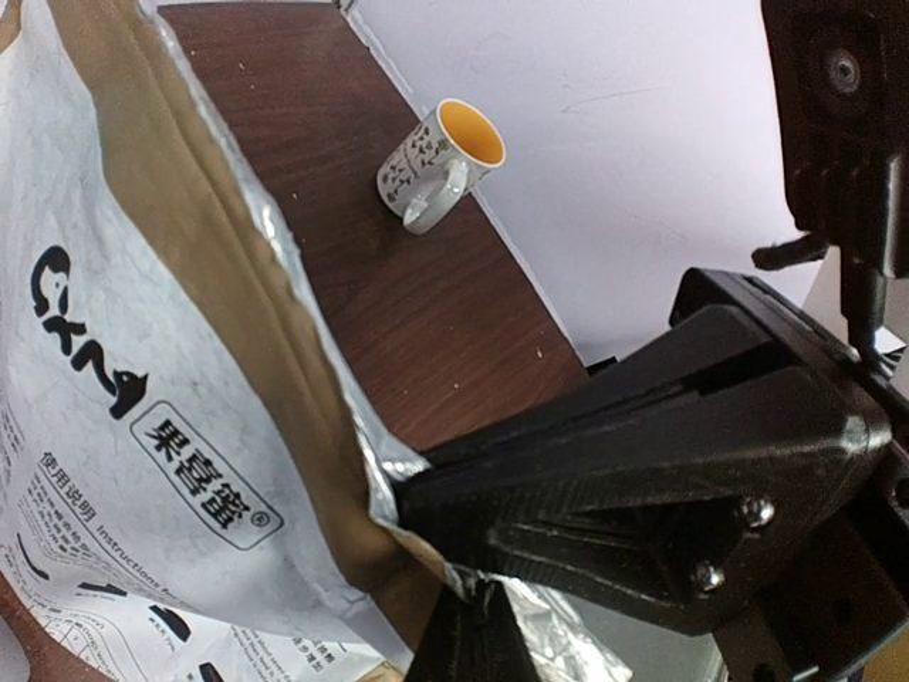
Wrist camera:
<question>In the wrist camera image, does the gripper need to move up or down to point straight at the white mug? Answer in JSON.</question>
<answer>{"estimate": "up"}</answer>
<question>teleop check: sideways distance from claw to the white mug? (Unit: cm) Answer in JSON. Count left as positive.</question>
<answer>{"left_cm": 1.5}</answer>
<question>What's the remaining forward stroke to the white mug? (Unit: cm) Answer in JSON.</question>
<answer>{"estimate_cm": 39.1}</answer>
